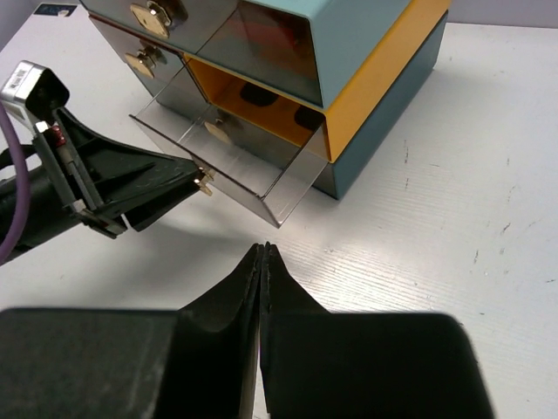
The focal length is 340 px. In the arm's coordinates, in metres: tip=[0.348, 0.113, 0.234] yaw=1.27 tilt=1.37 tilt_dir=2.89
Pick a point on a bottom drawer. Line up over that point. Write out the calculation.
Bottom drawer: pixel (266, 174)
Where the gripper would land: (320, 331)
Gap right in the image ~ -0.059 m
Gap up in the image ~ 0.189 m
Image right, in the arm's axes = (cos(yaw), sin(yaw)) = (cos(1.27), sin(1.27)) = (0.296, 0.955)
Image up, in the arm's axes = (-sin(yaw), cos(yaw)) = (-0.955, 0.296)
Move = gap right * image right + gap up * image up = -0.059 * (0.296, 0.955) + 0.189 * (-0.955, 0.296) = (-0.198, 0.000) m
Goal = tip + move = (0.348, 0.113) + (-0.198, 0.000) = (0.150, 0.113) m
Length of the move = sqrt((-0.198)**2 + 0.000**2) = 0.198 m
Already lined up (within 0.02 m)? 0.198 >= 0.02, so no
